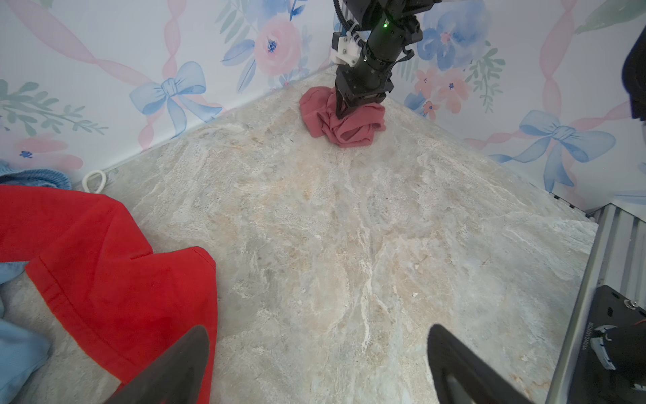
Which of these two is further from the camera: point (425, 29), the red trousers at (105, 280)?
Point (425, 29)
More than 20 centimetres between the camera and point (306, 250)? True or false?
True
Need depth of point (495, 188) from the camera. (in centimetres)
46.4 centimetres
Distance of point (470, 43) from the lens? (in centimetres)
49.0 centimetres
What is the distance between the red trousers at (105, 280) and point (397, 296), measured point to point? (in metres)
0.385 metres
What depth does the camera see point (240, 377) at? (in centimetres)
27.3 centimetres
